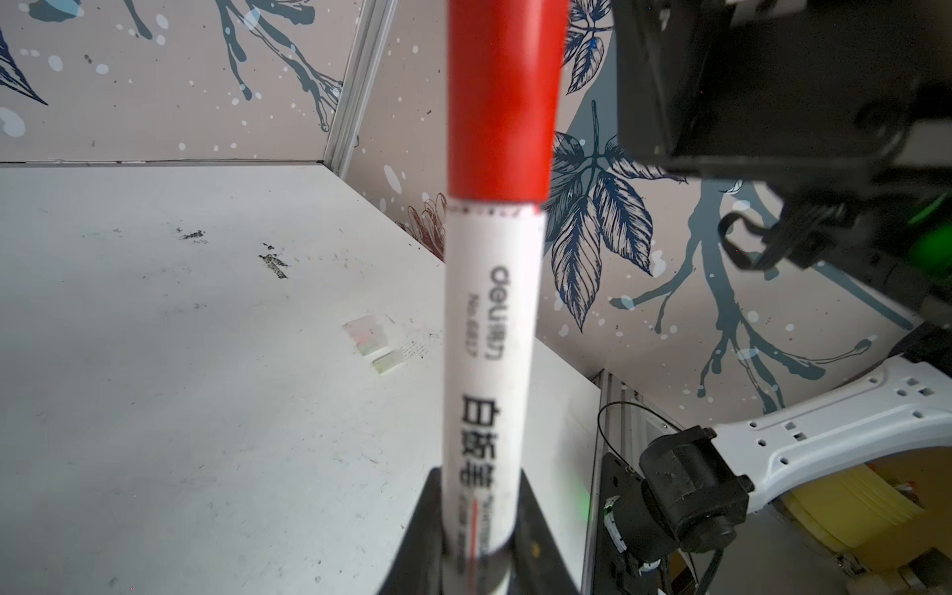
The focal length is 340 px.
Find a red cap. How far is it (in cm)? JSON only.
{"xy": [507, 35], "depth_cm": 3.9}
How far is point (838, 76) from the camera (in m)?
0.094
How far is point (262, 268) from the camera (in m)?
0.421
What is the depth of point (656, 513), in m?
0.344
